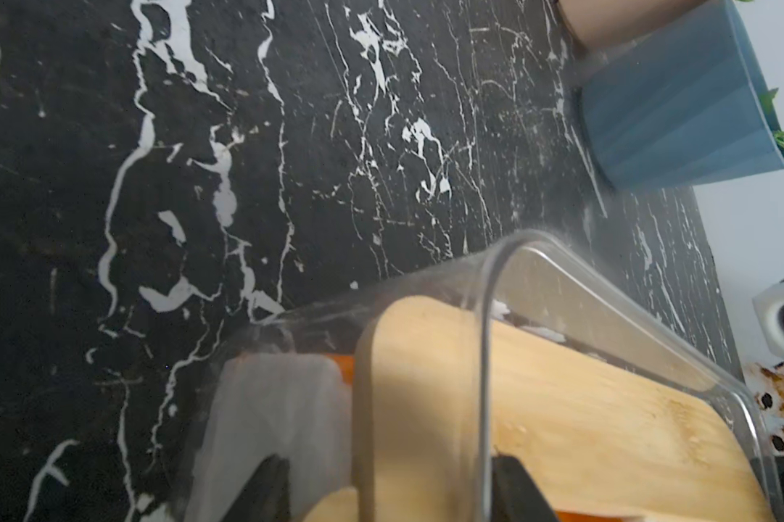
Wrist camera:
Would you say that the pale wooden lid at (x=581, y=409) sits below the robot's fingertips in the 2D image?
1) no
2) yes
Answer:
1
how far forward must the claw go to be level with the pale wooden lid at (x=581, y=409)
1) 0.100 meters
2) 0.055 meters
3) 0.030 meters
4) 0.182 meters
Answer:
3
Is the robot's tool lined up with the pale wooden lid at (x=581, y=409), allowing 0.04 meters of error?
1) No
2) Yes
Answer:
1
